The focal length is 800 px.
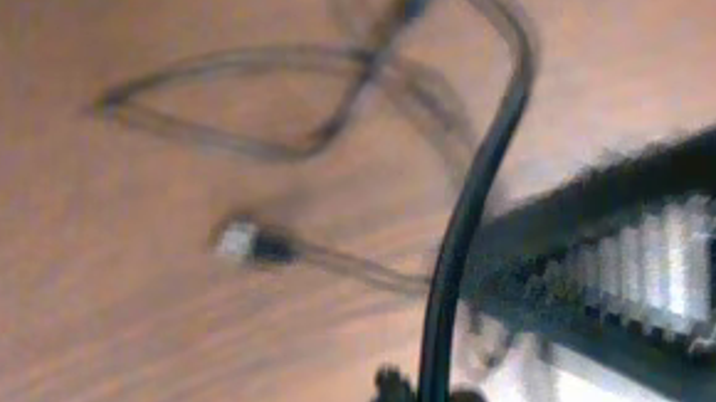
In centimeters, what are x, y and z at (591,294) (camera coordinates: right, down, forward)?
(5.1, 2.0, 17.2)

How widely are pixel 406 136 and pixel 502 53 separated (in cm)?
6.1

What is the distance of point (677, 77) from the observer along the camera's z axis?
390 mm

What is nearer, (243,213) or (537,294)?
(537,294)

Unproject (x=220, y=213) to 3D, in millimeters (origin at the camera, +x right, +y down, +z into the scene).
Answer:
(-54, 4, 332)

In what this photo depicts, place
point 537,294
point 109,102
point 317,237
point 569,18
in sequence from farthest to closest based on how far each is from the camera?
point 569,18
point 317,237
point 109,102
point 537,294

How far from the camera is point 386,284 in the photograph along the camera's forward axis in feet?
1.160

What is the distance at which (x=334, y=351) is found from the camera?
0.349 meters

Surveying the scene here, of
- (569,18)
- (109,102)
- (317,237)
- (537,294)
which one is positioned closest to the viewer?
(537,294)

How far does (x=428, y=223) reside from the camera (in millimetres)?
357

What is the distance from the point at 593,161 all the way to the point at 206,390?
0.666ft

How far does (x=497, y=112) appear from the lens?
1.191 feet

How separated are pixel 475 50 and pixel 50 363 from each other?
0.215 metres

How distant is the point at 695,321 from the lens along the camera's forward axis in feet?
0.502

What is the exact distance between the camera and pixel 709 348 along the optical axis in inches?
5.89

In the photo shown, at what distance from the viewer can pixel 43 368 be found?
1.042 ft

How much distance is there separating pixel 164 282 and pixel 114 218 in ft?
0.103

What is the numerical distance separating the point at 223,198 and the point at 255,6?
79mm

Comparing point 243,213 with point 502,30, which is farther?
point 502,30

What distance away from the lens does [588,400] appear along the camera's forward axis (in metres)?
0.387

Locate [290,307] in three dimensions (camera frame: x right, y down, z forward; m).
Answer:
(-0.027, 0.044, 0.342)

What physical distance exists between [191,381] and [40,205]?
0.089m

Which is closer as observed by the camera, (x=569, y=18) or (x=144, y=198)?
(x=144, y=198)
